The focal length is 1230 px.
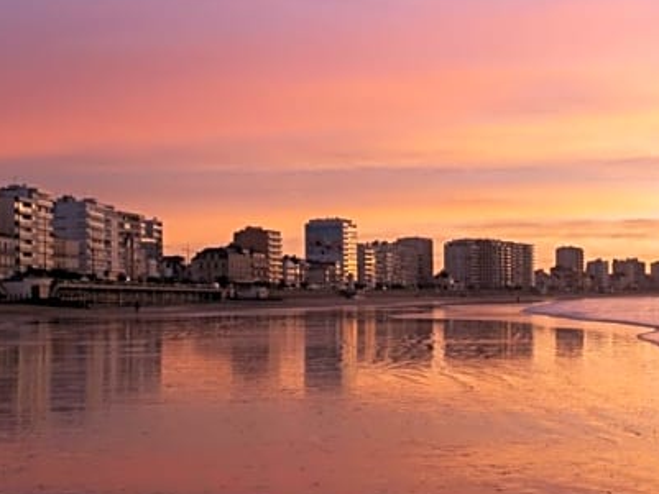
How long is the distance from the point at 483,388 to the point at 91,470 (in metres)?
14.1

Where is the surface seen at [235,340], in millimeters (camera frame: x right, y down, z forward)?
(-4059, 4113, 55125)

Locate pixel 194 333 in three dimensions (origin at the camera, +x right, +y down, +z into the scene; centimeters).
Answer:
(-679, 443, 6412)

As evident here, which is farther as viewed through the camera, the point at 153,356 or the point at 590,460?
the point at 153,356

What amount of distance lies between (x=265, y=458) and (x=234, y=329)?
5368 cm

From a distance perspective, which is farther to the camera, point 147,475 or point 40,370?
point 40,370

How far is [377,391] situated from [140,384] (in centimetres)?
619

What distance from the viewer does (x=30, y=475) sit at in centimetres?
1648

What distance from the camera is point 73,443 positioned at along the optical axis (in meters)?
19.5

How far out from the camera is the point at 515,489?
593 inches

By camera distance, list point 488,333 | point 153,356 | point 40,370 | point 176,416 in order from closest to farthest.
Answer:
point 176,416, point 40,370, point 153,356, point 488,333

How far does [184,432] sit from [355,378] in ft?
39.5

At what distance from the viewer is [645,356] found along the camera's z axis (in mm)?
41111

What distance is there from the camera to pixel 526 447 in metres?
18.8

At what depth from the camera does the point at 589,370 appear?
115ft

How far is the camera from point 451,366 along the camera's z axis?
36.8 meters

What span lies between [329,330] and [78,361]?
1121 inches

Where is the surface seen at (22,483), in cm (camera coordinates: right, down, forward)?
(-377, 292, 1583)

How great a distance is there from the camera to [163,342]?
179 feet

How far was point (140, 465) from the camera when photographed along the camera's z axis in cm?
1728

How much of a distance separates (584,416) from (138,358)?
867 inches

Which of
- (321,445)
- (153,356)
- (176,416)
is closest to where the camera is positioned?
(321,445)

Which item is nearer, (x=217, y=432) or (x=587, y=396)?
(x=217, y=432)
